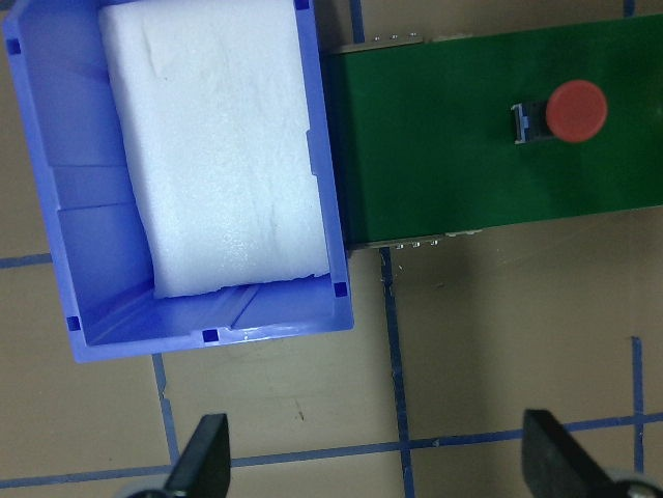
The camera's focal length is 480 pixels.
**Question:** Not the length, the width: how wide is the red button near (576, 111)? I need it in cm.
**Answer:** It's about 4.0 centimeters across.

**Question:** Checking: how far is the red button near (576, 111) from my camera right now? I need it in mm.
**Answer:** Approximately 326 millimeters.

